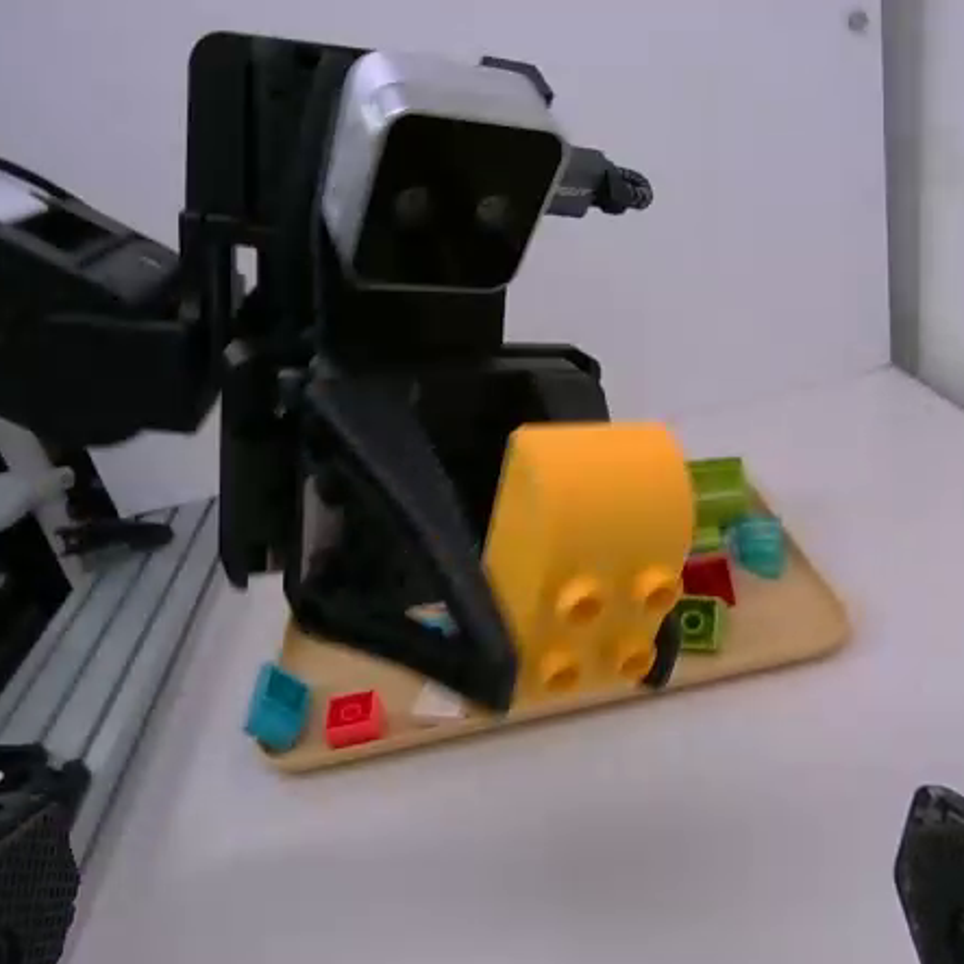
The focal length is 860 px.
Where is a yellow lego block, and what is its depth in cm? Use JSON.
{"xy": [588, 545], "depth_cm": 14.3}
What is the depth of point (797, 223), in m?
0.765
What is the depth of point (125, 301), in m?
0.247
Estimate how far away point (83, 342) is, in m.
0.250
